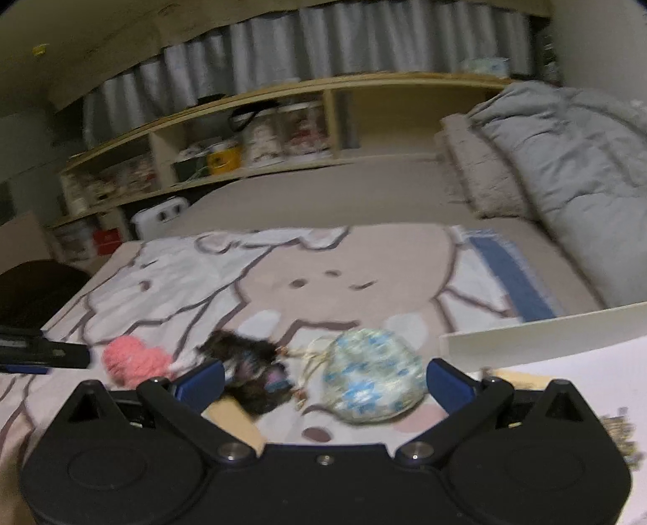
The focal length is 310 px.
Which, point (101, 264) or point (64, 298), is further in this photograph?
point (101, 264)

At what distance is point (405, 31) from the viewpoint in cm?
98.3

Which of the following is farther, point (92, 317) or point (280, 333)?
point (92, 317)

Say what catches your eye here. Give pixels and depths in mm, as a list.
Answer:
- pink toy (133, 360): 251 mm
- grey duvet (573, 161): 429 mm
- white box (552, 329): 223 mm
- blue-patterned pouch (374, 375): 245 mm
- dark pouch (254, 371): 253 mm

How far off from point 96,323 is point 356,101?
45.54 inches

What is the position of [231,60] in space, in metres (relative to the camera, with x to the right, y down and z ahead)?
(-0.412, -0.914, 1.145)

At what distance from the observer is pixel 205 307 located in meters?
0.396

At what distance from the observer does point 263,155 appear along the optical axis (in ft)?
3.650

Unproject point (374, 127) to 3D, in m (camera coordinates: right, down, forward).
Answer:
(0.205, -0.551, 1.174)

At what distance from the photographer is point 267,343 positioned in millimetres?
265

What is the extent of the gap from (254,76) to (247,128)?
0.324 metres

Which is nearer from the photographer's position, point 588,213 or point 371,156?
point 588,213

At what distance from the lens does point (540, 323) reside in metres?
0.223

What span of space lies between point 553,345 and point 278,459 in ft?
0.951

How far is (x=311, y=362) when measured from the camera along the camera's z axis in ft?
0.968

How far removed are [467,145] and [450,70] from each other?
642mm

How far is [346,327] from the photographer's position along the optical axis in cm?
33.4

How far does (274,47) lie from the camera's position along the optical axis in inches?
42.89
